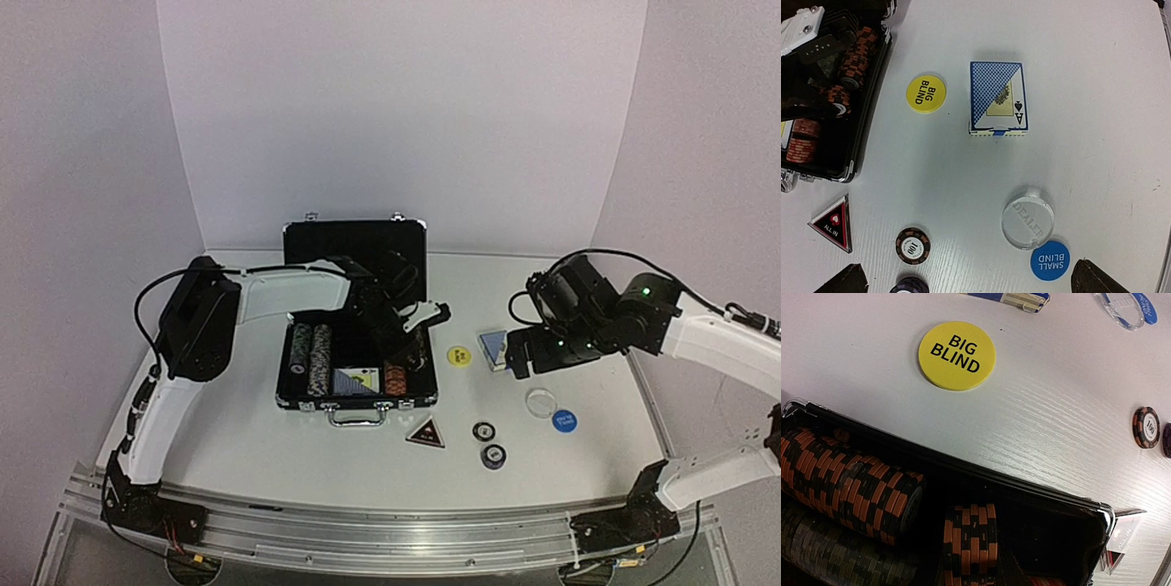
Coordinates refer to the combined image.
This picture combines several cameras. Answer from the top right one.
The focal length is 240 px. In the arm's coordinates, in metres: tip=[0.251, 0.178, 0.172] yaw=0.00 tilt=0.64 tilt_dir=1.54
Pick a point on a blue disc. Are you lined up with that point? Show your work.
Blue disc: pixel (1050, 261)
Spot straight below the gripper: (964, 231)
Offset right in the picture ≈ 0.101 m
Offset up in the picture ≈ -0.042 m
Picture right, in the arm's axes = (cos(yaw), sin(yaw)) = (cos(0.00), sin(0.00)) = (1.000, 0.000)
Picture up, in the arm's axes = (-sin(yaw), cos(yaw)) = (0.000, 1.000)
Move = offset right × picture right + offset up × picture up = 0.101 × (1.000, 0.000) + (-0.042) × (0.000, 1.000) = (0.101, -0.042) m
Goal = tip + move = (0.251, 0.178) + (0.101, -0.042) = (0.352, 0.136) m
Distance to move = √(0.101² + (-0.042)²) = 0.109 m
Lined up (within 0.02 m)? 0.109 ≥ 0.02, so no
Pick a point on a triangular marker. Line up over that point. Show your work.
Triangular marker: pixel (832, 223)
Spot straight below the gripper: (964, 231)
Offset right in the picture ≈ -0.164 m
Offset up in the picture ≈ 0.002 m
Picture right, in the arm's axes = (cos(yaw), sin(yaw)) = (cos(0.00), sin(0.00)) = (1.000, 0.000)
Picture up, in the arm's axes = (-sin(yaw), cos(yaw)) = (0.000, 1.000)
Move = offset right × picture right + offset up × picture up = -0.164 × (1.000, 0.000) + 0.002 × (0.000, 1.000) = (-0.164, 0.002) m
Goal = tip + move = (0.251, 0.178) + (-0.164, 0.002) = (0.087, 0.180) m
Distance to move = √((-0.164)² + 0.002²) = 0.164 m
Lined up already (within 0.02 m)? 0.164 ≥ 0.02, so no
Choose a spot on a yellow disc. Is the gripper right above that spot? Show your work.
Yellow disc: pixel (926, 93)
Spot straight below the gripper: (964, 231)
Offset right in the picture ≈ -0.046 m
Offset up in the picture ≈ 0.164 m
Picture right, in the arm's axes = (cos(yaw), sin(yaw)) = (cos(0.00), sin(0.00)) = (1.000, 0.000)
Picture up, in the arm's axes = (-sin(yaw), cos(yaw)) = (0.000, 1.000)
Move = offset right × picture right + offset up × picture up = -0.046 × (1.000, 0.000) + 0.164 × (0.000, 1.000) = (-0.046, 0.164) m
Goal = tip + move = (0.251, 0.178) + (-0.046, 0.164) = (0.205, 0.342) m
Distance to move = √((-0.046)² + 0.164²) = 0.170 m
Lined up (within 0.02 m)? 0.170 ≥ 0.02, so no
